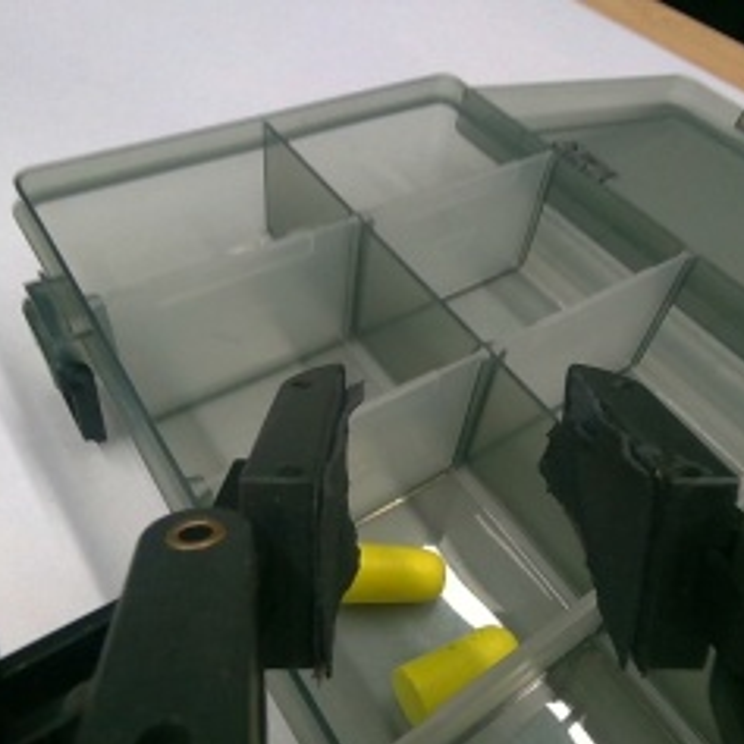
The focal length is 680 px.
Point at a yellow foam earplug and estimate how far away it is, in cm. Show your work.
Location: (428, 679)
Edges: (399, 703), (498, 626)
Size in pixels = sqrt((498 - 399)^2 + (703 - 626)^2) = 125 px
Physical size ≈ 2.3 cm
Distance = focal length * physical size / size in pixels = 680 * 2.3 / 125 = 12.5 cm
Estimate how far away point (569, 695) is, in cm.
13.4
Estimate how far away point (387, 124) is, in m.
0.205
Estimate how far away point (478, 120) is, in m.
0.207
